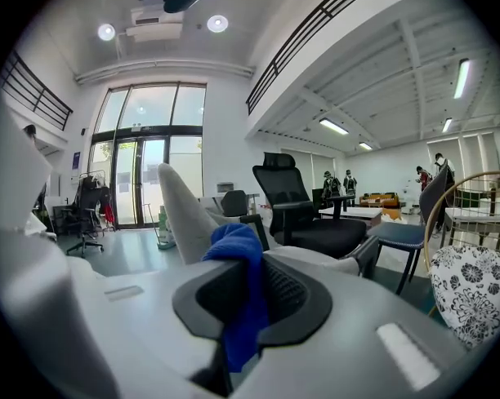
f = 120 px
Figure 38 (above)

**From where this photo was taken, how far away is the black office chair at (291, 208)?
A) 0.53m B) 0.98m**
A) 0.53m

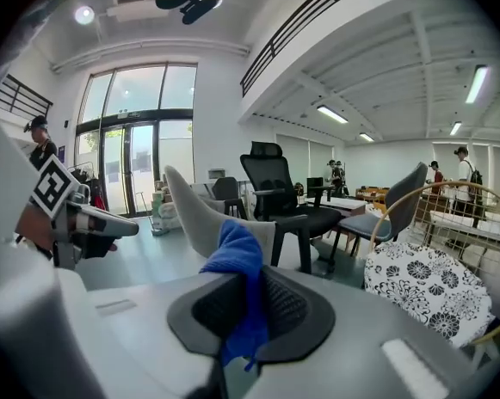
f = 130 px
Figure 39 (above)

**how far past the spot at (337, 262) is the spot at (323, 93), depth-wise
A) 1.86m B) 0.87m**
B) 0.87m

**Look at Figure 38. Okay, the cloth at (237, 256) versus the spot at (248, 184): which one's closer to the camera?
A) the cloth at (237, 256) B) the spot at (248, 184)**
A) the cloth at (237, 256)

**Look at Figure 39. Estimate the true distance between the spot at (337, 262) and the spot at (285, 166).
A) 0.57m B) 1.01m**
B) 1.01m

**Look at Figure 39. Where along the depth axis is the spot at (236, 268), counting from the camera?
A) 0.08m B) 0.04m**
A) 0.08m

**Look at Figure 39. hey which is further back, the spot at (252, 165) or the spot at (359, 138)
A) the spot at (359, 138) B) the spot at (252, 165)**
A) the spot at (359, 138)

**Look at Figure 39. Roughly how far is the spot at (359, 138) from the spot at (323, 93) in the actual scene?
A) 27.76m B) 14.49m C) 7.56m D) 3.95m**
D) 3.95m

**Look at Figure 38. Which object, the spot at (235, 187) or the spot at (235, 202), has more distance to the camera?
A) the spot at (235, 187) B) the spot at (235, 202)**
A) the spot at (235, 187)

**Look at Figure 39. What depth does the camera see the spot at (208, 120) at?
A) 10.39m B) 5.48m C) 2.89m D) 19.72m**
C) 2.89m

